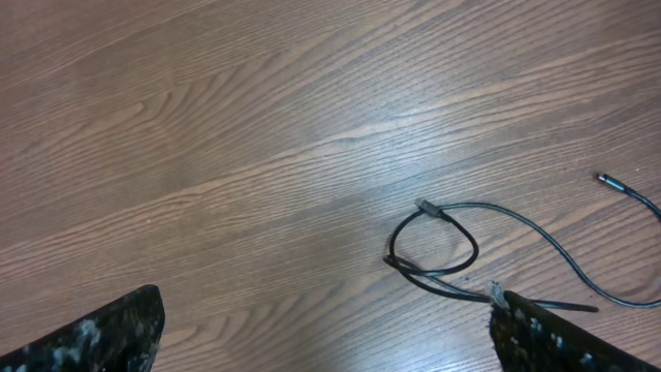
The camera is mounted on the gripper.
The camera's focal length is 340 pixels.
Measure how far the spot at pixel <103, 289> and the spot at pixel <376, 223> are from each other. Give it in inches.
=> ~13.7 inches
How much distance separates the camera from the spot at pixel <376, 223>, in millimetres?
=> ~386 millimetres
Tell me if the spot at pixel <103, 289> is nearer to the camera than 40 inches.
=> yes
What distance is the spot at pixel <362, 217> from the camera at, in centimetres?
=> ~38.7 centimetres
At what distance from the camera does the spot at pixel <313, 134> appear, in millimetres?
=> ~398 millimetres
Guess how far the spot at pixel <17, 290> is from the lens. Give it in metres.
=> ~0.428 metres
